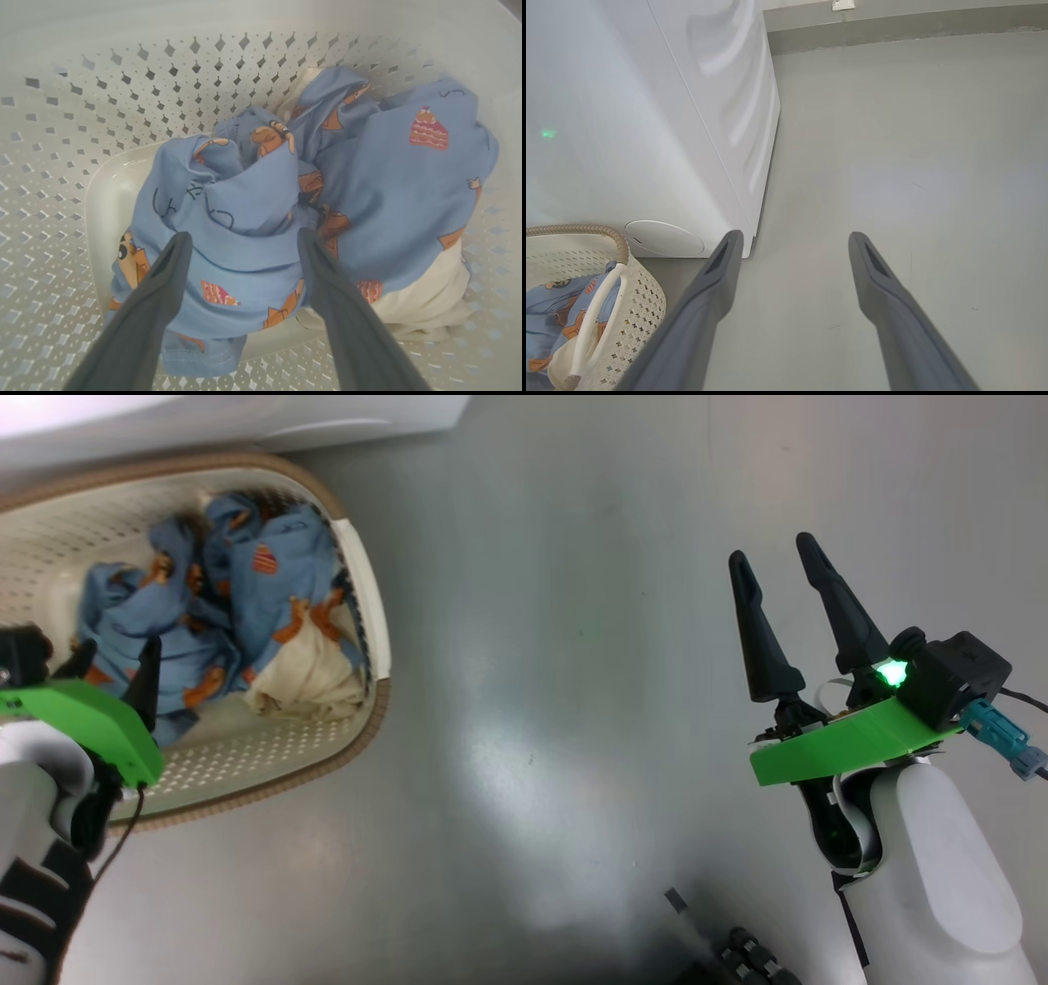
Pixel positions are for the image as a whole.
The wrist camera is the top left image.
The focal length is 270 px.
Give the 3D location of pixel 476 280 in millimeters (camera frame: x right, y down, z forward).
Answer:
(128, 50, 161)

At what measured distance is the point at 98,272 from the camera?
0.627ft

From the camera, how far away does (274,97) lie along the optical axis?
16.3cm

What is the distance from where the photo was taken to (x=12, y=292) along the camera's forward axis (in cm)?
12.7

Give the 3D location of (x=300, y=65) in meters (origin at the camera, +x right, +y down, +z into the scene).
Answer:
(0.021, -0.071, 0.144)

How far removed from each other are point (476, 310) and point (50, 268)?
0.254 metres

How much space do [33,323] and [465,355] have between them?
244 mm

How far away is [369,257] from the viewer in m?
0.147

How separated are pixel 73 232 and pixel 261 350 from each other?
17.3 cm

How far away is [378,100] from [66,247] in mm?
218

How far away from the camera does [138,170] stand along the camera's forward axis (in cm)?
19.5

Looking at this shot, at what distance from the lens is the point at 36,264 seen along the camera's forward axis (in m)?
0.144

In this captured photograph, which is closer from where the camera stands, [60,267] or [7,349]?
[7,349]

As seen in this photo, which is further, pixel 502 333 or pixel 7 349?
pixel 502 333

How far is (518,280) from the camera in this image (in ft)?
0.460

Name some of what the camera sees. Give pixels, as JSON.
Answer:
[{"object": "basket", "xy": [40, 162]}, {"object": "clothes", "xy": [393, 184]}]

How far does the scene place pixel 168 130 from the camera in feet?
0.587

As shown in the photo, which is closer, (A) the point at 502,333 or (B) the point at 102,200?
(A) the point at 502,333
